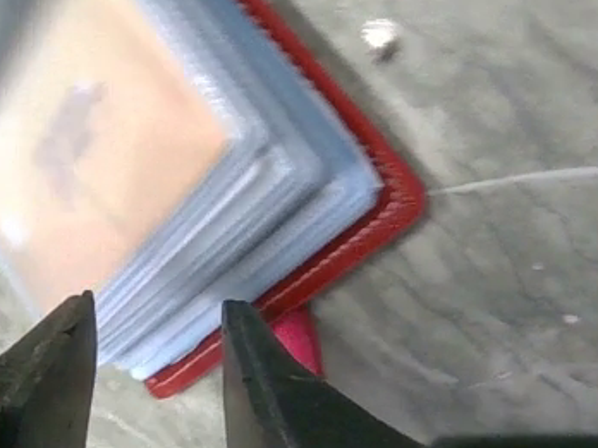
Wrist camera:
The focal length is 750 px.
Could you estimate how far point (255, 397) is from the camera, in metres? 0.093 metres
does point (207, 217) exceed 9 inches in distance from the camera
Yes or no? no
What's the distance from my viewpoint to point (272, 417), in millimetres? 86 millimetres
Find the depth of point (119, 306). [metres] 0.161 metres
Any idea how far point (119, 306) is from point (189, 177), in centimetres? 4.6 centimetres
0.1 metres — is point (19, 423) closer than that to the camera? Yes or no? yes
